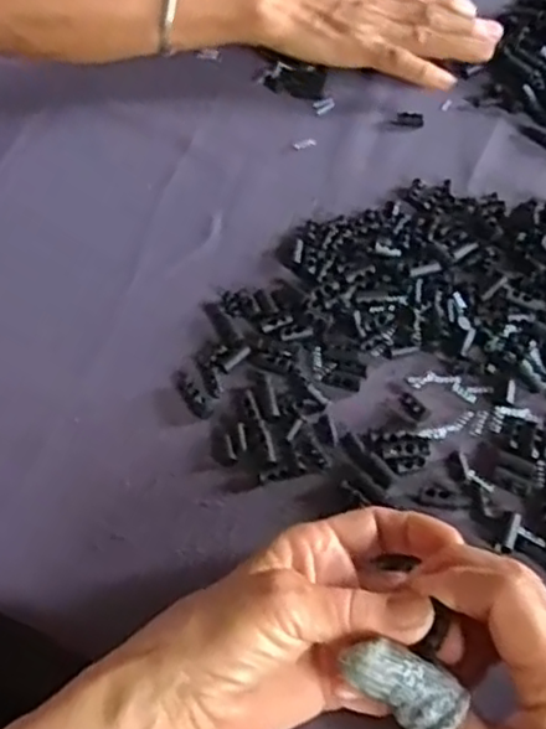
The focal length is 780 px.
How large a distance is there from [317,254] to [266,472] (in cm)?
14.1

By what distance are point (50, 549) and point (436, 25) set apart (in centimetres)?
41.5

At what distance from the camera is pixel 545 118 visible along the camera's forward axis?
511mm

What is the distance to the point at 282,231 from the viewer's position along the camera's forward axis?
473 mm

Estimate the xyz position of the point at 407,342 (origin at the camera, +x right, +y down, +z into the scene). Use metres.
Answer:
(0.073, -0.012, 0.424)

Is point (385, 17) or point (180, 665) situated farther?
point (385, 17)

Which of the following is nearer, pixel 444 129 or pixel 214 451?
pixel 214 451

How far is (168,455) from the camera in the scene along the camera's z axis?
0.398 meters

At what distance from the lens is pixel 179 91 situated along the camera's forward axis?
0.542m

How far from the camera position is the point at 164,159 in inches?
20.12

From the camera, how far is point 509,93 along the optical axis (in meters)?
0.524

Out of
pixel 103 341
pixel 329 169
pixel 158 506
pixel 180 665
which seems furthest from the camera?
pixel 329 169

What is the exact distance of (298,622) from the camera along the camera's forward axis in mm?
292

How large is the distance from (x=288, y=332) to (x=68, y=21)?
24.4 cm

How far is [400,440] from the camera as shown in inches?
15.45

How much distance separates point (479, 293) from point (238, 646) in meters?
0.240

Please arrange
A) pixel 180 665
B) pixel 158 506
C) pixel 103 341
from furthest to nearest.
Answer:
1. pixel 103 341
2. pixel 158 506
3. pixel 180 665

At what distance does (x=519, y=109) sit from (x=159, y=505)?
35.4cm

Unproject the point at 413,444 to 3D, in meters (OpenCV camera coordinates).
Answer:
(0.069, 0.039, 0.391)

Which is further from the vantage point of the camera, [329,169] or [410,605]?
[329,169]

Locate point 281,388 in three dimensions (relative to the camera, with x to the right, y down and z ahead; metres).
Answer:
(0.004, 0.012, 0.412)

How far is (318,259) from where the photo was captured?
1.495 ft

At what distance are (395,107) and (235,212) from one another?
0.467 feet
